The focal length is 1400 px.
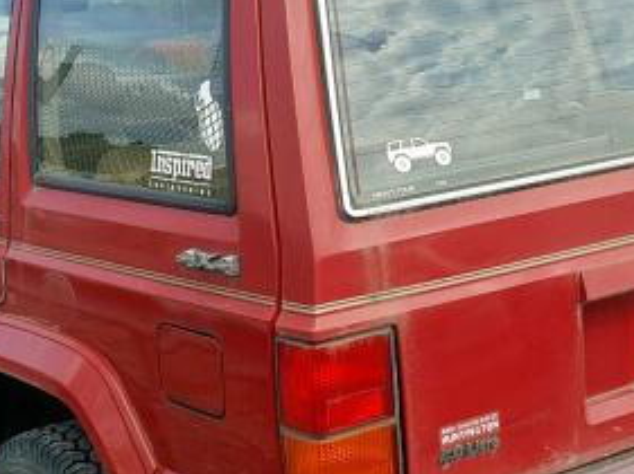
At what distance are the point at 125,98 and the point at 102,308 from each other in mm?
452

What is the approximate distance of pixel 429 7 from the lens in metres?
2.74

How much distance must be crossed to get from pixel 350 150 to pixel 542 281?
47 cm

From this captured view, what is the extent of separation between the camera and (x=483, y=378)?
8.63ft

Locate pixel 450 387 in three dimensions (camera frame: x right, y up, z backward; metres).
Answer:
(0.25, -0.28, -2.59)

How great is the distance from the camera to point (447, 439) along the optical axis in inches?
102

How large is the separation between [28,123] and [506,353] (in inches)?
51.0

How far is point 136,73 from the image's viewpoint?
2.97 m

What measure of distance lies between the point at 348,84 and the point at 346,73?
0.02m

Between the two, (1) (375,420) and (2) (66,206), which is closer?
(1) (375,420)

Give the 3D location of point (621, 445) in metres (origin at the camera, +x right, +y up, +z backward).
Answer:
(0.63, -0.43, -2.86)

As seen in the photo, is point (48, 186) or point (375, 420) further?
point (48, 186)

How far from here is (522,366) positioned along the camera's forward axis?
8.80 ft

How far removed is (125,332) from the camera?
287cm

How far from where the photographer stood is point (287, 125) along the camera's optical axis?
2.53 metres

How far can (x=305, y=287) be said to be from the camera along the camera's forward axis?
2462mm

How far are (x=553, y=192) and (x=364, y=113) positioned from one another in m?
0.43

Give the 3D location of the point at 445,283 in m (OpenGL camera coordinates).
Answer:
(0.24, -0.09, -2.58)

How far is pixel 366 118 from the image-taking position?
2607 millimetres

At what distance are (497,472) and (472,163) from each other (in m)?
0.60
